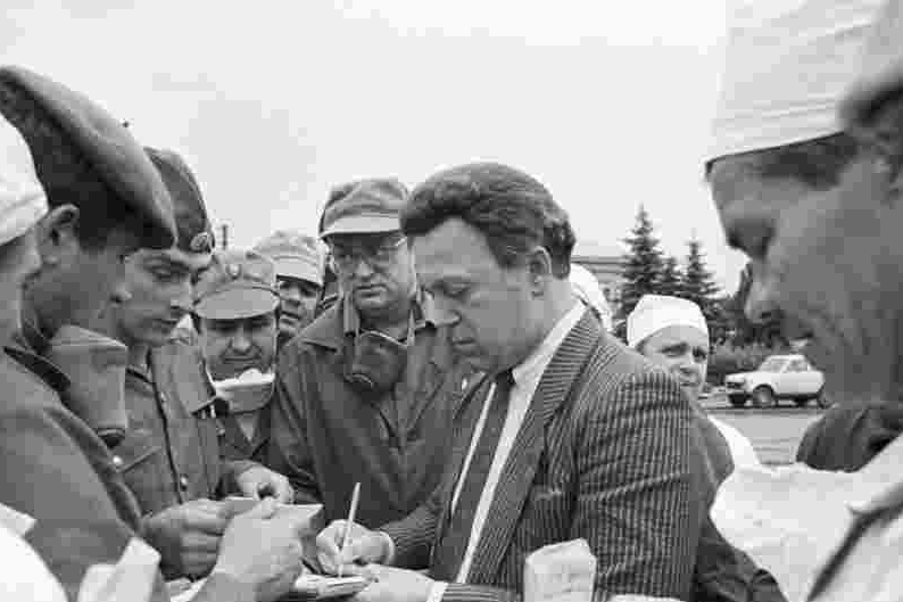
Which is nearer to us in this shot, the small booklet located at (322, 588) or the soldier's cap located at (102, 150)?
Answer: the soldier's cap
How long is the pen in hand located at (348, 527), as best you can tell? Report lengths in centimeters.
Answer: 13.5 centimeters
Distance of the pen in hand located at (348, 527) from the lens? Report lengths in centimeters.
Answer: 233.4 centimeters
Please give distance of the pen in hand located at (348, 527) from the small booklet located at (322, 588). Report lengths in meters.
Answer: 0.200 meters
